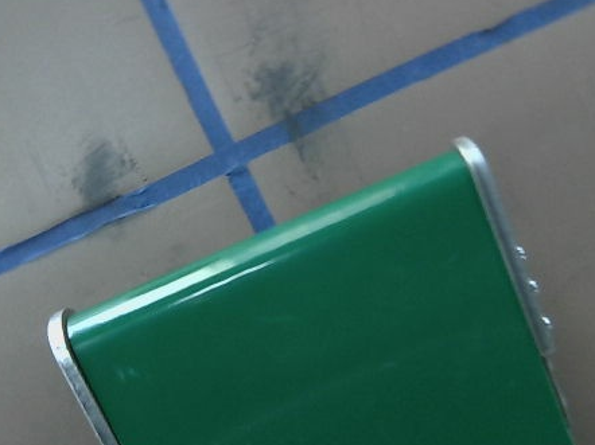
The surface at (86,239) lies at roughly 28 cm from the camera.
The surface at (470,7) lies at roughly 27 cm from the camera.
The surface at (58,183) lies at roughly 27 cm from the camera.
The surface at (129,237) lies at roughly 28 cm from the camera.
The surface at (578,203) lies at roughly 29 cm from the camera.
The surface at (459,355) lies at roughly 22 cm from the camera.
